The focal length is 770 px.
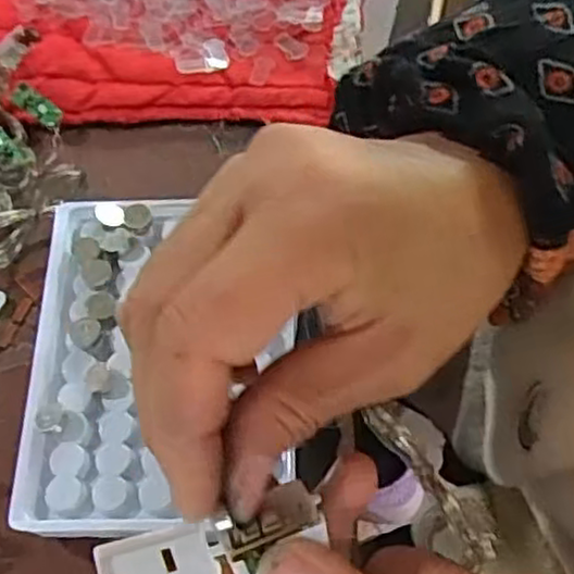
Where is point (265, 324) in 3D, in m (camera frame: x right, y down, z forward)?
(-0.005, 0.008, 0.164)

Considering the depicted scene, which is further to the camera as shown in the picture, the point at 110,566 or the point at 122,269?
the point at 122,269

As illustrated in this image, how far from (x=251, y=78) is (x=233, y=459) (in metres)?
0.224

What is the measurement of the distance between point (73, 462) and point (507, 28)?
19.5cm

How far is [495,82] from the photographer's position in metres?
0.207

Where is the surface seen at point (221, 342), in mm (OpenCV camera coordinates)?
(-14, 12, 162)

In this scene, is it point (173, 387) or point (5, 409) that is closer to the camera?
point (173, 387)

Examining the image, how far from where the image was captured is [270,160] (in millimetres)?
177

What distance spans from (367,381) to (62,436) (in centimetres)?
12.8

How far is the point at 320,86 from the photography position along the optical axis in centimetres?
35.5

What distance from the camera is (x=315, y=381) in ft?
0.609

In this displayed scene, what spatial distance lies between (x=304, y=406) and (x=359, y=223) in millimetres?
47

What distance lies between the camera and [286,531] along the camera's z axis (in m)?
0.182

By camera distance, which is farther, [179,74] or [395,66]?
[179,74]

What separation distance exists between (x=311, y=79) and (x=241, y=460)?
0.733 feet

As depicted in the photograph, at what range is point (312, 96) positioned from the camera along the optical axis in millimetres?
352

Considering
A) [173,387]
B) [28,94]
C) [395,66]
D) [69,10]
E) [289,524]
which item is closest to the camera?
[173,387]

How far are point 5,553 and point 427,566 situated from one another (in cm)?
15.0

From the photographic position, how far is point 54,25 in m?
0.376

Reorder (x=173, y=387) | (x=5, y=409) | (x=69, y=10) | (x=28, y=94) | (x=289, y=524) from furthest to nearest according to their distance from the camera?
(x=69, y=10) > (x=28, y=94) > (x=5, y=409) > (x=289, y=524) > (x=173, y=387)

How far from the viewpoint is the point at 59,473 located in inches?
10.23

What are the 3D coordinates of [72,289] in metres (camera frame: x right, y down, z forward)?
(-0.083, 0.001, 0.298)

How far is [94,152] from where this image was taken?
1.143 ft
